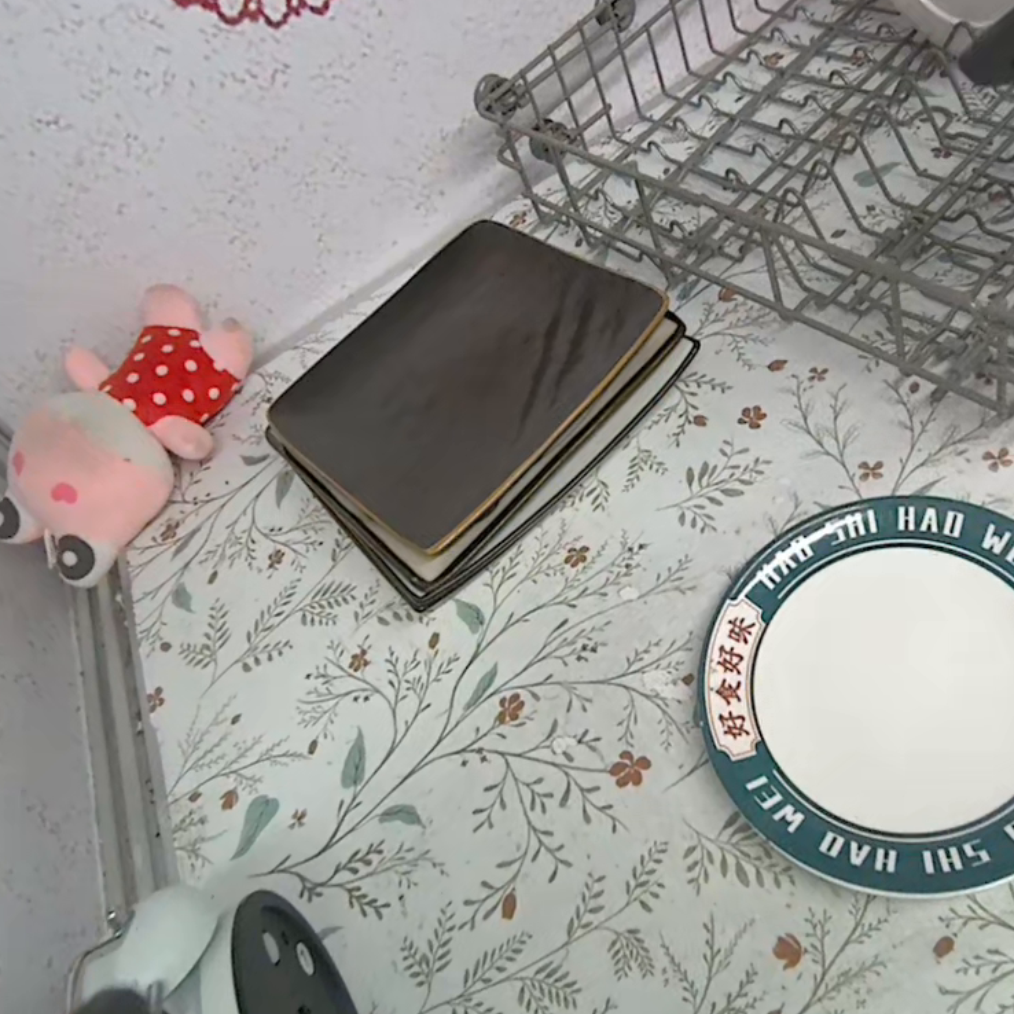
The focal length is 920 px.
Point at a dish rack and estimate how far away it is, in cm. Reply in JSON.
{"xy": [745, 128], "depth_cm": 69.9}
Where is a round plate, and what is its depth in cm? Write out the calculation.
Location: (919, 689)
Edges: (916, 499), (916, 895)
Apparent size = 895 - 499 = 396 px
Real size: about 17.5 cm
Depth = focal length * real size / apparent size = 920 * 17.5 / 396 = 40.7 cm
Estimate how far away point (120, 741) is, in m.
0.583
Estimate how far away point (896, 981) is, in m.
0.357
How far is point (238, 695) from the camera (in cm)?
54.9
